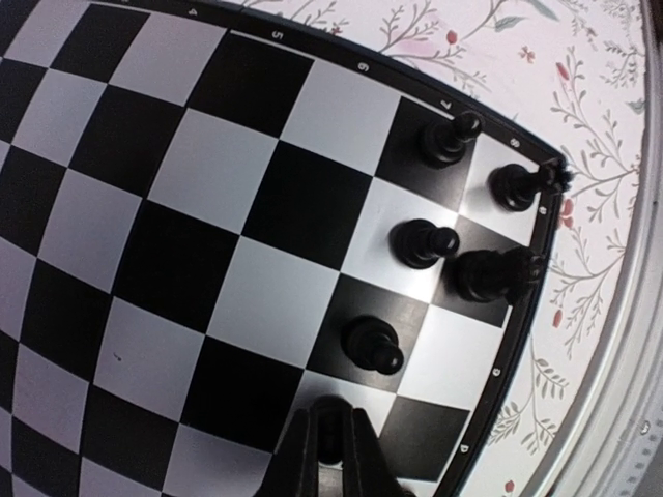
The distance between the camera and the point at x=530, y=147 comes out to 12 cm.
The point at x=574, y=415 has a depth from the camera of 14 cm.
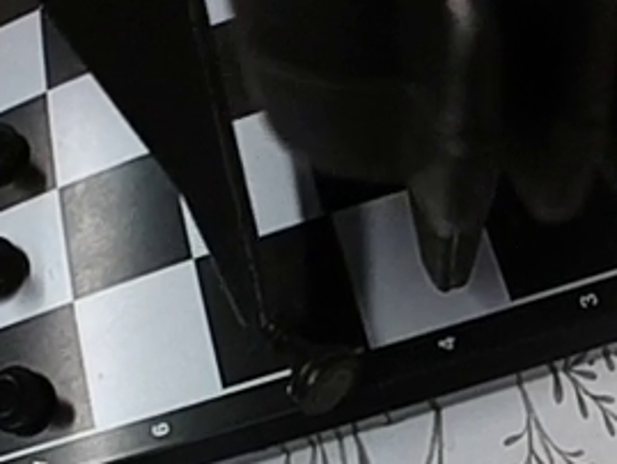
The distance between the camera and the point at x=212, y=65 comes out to 11 cm.
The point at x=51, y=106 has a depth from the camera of 20 cm.
